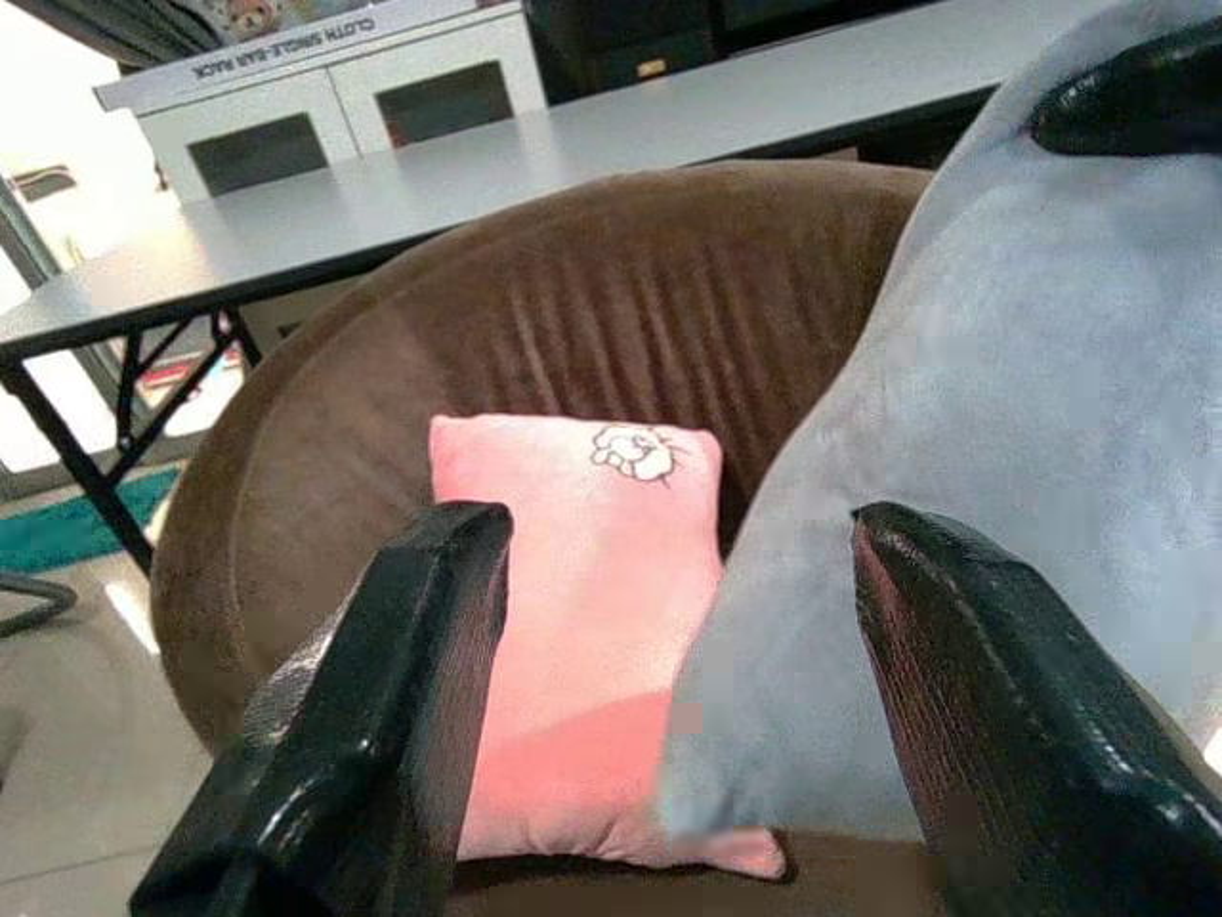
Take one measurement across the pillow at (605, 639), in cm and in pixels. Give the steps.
Physical size ≈ 34.9 cm
Edges: (590, 424), (621, 860)
Apparent size = √((621 − 590)² + (860 − 424)²) = 437 px
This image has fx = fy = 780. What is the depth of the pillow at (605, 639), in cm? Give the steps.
Depth = focal length × physical size ÷ apparent size = 780 × 34.9 ÷ 437 = 62.3 cm
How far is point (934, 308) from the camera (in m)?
0.250
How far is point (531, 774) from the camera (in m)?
0.482
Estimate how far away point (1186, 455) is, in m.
0.199
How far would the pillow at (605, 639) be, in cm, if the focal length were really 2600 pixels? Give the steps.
Depth = focal length × physical size ÷ apparent size = 2600 × 34.9 ÷ 437 = 207.6 cm
